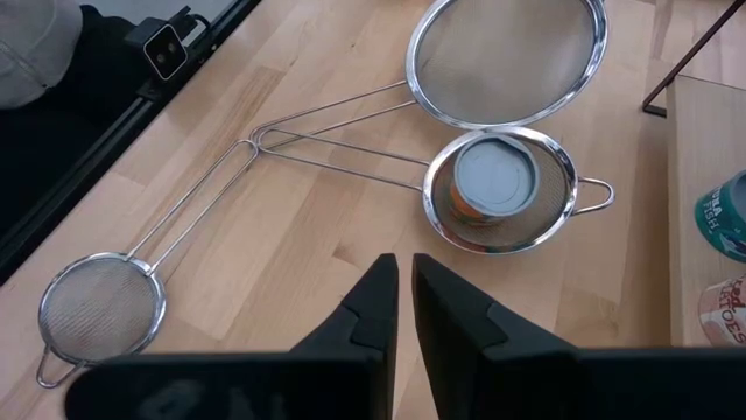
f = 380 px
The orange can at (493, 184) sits 281mm from the camera.
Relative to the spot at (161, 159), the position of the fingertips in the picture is lower.
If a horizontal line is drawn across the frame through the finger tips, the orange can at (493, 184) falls above it.
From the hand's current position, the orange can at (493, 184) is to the right.
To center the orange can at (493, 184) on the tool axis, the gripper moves 81mm to the right and 26mm down.
